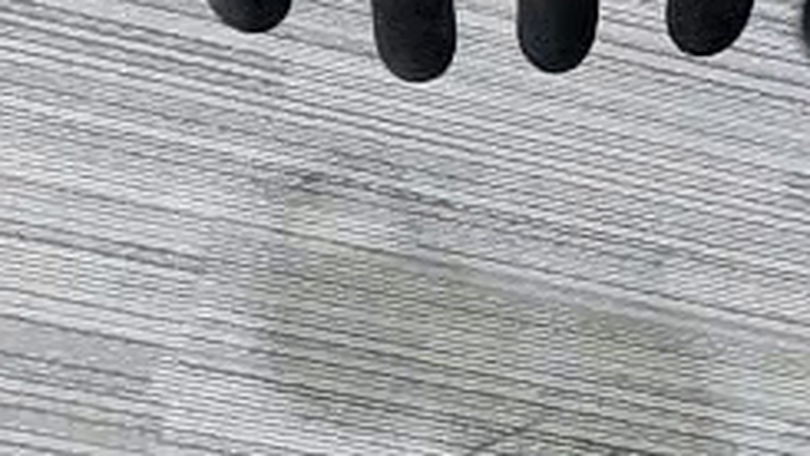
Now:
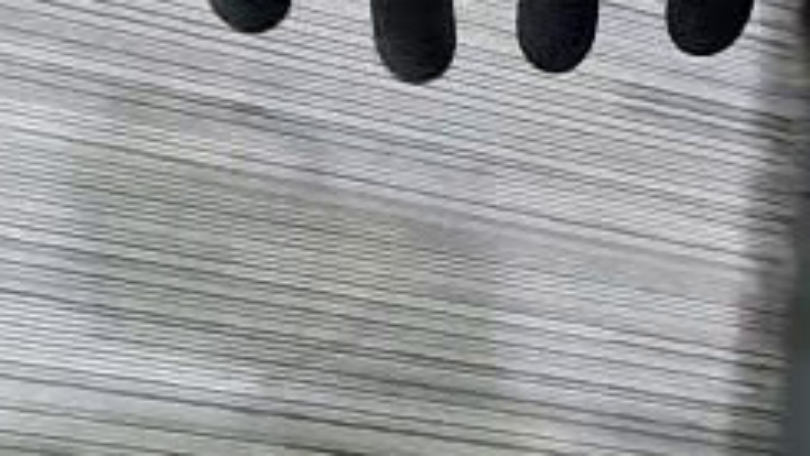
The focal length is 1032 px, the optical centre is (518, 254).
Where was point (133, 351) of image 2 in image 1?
[333, 431]
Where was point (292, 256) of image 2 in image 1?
[475, 342]
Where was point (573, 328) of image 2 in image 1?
[754, 419]
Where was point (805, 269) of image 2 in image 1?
out of view
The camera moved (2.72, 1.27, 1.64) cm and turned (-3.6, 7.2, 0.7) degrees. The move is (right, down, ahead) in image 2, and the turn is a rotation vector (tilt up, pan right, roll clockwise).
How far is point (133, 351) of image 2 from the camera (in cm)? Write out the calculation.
Match in image 1: (333, 431)
Lens distortion: small
With the camera's turn undone = (333, 431) rotated by (3.6, -7.2, -0.7) degrees = (199, 372)
Parallax in x = 199 - 133 = 66 px
Pixels from centre = 199 - 518 = -319 px
Depth = (focal length × move right - pixels from centre × move ahead) / parallax = (1032 × 2.72 - (-319) × 1.64) / 66 = (2807.04 - (-523.16)) / 66 = 3330.2 / 66 = 50.5 cm
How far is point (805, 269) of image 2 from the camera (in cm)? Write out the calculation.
Match in image 1: out of view, so can't triangulate
Estimated depth ≈ 60.0 cm
